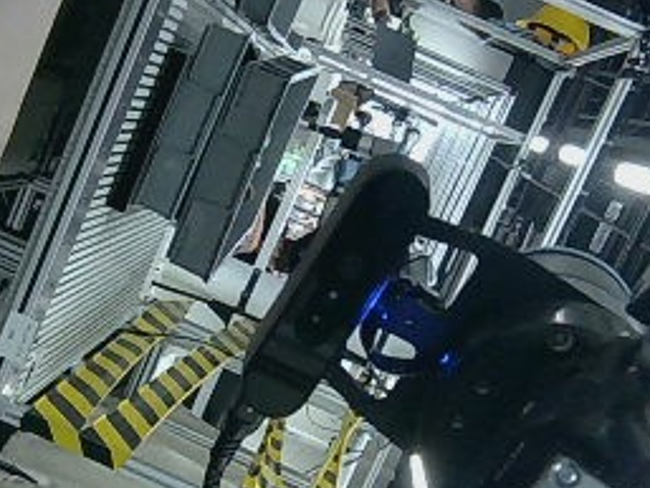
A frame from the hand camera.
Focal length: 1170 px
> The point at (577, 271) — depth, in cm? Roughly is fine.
49 cm
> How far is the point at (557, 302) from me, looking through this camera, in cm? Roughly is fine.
33 cm
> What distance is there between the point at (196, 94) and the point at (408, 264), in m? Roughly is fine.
1.89 m
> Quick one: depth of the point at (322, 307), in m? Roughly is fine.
0.33 m
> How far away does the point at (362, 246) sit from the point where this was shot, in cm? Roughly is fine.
33 cm
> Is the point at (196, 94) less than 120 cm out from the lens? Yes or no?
No
